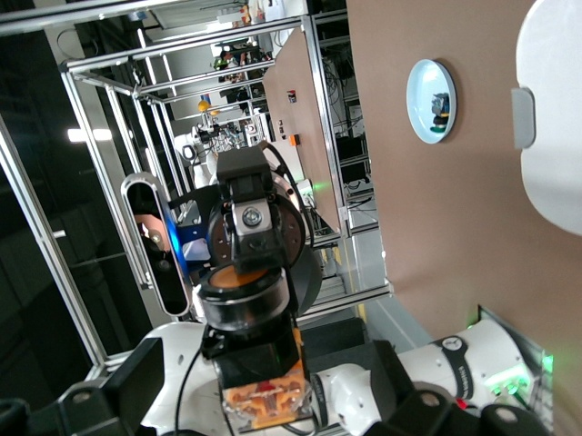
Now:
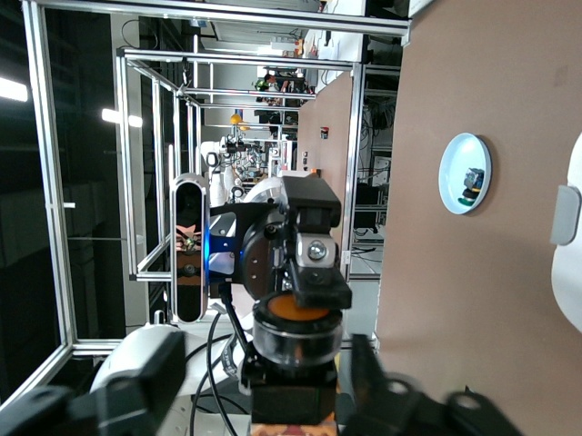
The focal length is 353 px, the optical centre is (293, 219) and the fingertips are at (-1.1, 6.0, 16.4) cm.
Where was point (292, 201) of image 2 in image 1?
[221, 175]
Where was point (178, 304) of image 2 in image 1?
[164, 301]
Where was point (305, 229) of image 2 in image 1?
[239, 199]
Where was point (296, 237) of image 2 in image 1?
[232, 209]
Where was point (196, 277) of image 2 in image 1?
[174, 271]
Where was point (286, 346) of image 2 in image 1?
[233, 313]
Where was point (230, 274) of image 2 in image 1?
[208, 259]
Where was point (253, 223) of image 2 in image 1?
[213, 205]
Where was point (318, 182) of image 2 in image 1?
[253, 149]
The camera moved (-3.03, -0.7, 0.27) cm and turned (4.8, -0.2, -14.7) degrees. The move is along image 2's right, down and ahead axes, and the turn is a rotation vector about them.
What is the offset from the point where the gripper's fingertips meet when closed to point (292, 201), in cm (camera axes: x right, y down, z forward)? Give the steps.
Same point in image 1: (221, 175)
Lens distortion: small
Corrected for the turn = (221, 175) rotated by (-4.8, 0.2, 14.7) degrees = (233, 188)
Parallax in x = 233 - 292 = -59 px
Pixels from centre = 233 - 293 = -60 px
Depth = (focal length * move right - pixels from centre * move ahead) / parallax = (353 * (-3.03) - (-60) * 0.27) / (-59) = (-1069.59 - (-16.2)) / (-59) = -1053.39 / (-59) = 17.9 cm
Right of the camera = (x - centre x) * depth / focal length = (292 - 293) * 17.9 / 353 = -0.1 cm
Down from the camera = (y - centre y) * depth / focal length = (201 - 219) * 17.9 / 353 = -0.9 cm
From the fingertips = (right, down, depth) - fingertips = (-0.1, -0.9, 17.9) - (-1.1, 6.0, 16.4) = (1.0, -6.9, 1.5) cm
Between the fingers? no
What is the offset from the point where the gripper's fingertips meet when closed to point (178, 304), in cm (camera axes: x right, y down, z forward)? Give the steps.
Same point in image 1: (164, 301)
Lens distortion: small
Corrected for the turn = (164, 301) rotated by (-4.8, 0.2, 14.7) degrees = (142, 296)
Parallax in x = 142 - 178 = -36 px
Pixels from centre = 142 - 293 = -151 px
Depth = (focal length * move right - pixels from centre * move ahead) / parallax = (353 * (-3.03) - (-151) * 0.27) / (-36) = (-1069.59 - (-40.77)) / (-36) = -1028.82 / (-36) = 28.6 cm
Right of the camera = (x - centre x) * depth / focal length = (178 - 293) * 28.6 / 353 = -9.3 cm
Down from the camera = (y - centre y) * depth / focal length = (304 - 219) * 28.6 / 353 = 6.9 cm
From the fingertips = (right, down, depth) - fingertips = (-9.3, 6.9, 28.6) - (-1.1, 6.0, 16.4) = (-8.2, 0.9, 12.2) cm
Between the fingers? no
